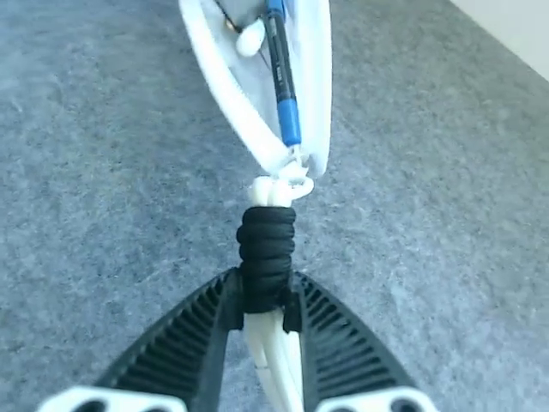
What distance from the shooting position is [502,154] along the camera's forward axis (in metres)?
0.33

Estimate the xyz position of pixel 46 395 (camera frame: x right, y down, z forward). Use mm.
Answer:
(-107, 85, 173)

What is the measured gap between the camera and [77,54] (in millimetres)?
270

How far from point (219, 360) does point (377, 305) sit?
15.6 centimetres

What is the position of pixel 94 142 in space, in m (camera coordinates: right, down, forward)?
(-0.118, -0.039, 0.240)

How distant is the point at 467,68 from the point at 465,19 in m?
0.09

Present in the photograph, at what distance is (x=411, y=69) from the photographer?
35.6 centimetres

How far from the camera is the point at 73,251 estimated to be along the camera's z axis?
206mm

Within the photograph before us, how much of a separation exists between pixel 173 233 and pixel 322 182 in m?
0.11

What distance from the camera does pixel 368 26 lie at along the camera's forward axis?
372 mm

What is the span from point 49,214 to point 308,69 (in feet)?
0.53

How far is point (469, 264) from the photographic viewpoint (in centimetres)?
26.6

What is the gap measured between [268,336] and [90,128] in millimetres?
189

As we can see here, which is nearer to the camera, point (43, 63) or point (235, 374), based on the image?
point (235, 374)

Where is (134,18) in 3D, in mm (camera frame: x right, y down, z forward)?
(-117, -145, 300)

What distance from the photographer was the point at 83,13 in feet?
0.95

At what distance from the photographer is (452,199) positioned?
291mm

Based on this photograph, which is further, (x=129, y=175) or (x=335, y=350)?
(x=129, y=175)

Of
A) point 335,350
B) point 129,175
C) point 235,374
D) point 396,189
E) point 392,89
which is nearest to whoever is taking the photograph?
point 335,350

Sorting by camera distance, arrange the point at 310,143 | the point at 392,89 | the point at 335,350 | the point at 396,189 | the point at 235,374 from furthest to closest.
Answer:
the point at 392,89, the point at 396,189, the point at 235,374, the point at 310,143, the point at 335,350

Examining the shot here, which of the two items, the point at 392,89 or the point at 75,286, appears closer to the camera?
the point at 75,286

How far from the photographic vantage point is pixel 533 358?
0.24 meters

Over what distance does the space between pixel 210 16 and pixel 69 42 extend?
0.17 meters
